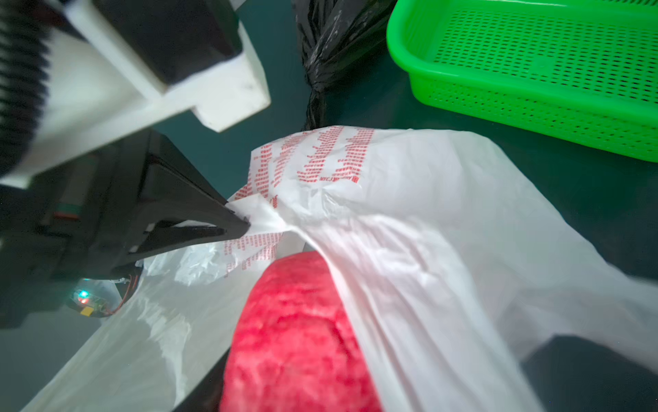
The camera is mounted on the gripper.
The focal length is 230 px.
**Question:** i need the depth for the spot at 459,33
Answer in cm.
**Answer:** ~36.6 centimetres

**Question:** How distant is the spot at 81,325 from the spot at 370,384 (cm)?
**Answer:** ~49.7 centimetres

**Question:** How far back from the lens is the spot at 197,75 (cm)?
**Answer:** ~7.8 centimetres

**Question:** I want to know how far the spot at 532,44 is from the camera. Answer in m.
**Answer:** ~0.335 metres

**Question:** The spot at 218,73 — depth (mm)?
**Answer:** ~80 millimetres

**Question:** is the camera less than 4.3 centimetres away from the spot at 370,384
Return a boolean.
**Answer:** false

